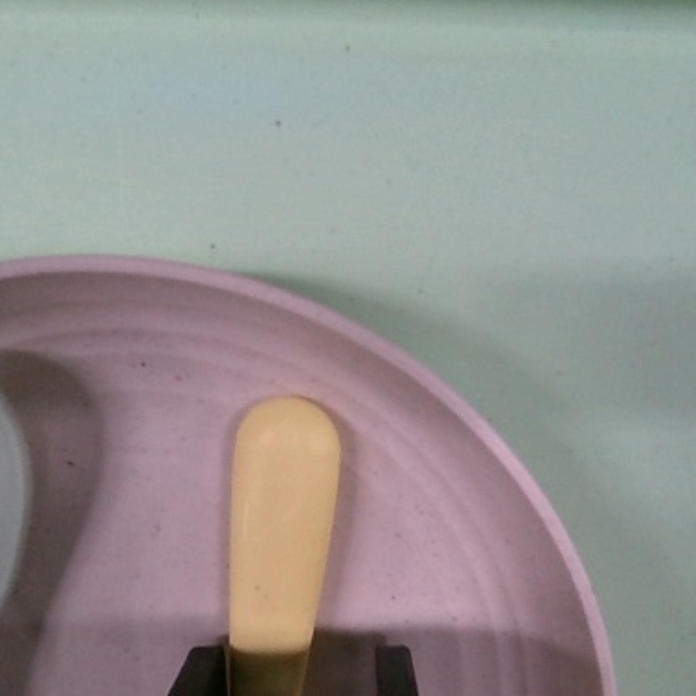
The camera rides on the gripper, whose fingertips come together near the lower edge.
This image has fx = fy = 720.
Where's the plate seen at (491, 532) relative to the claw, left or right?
right
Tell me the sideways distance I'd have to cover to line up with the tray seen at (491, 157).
right by 4.0 centimeters
